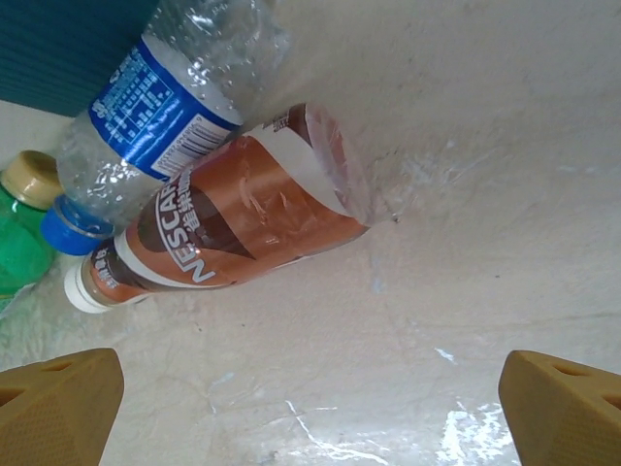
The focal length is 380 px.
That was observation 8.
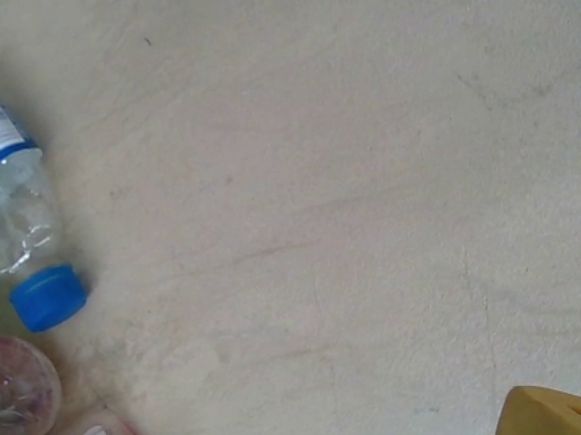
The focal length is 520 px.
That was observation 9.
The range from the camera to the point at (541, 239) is 195 millimeters.
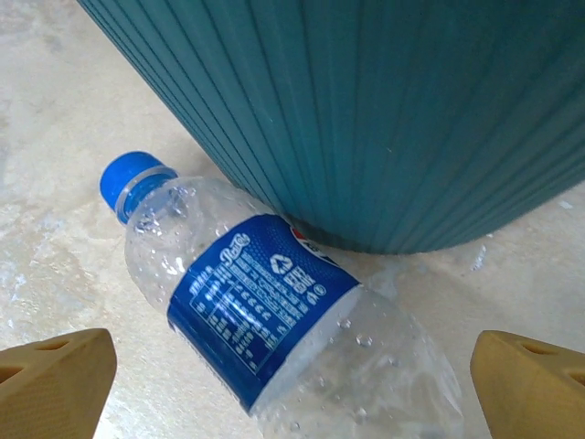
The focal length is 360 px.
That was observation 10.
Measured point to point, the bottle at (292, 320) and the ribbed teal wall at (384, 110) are 62 millimeters apart.
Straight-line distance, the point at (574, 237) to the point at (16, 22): 364 millimeters.
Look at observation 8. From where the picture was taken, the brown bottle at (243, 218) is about 139 millimeters away.
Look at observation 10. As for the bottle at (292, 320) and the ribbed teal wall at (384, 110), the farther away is the bottle.
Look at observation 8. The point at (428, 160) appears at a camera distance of 180 millimeters.
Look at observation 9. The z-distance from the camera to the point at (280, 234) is 221 millimeters.
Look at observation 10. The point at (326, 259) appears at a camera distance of 120 millimeters.
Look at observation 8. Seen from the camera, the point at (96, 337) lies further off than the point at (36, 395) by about 164 millimeters.
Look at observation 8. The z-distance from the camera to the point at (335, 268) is 192 millimeters.
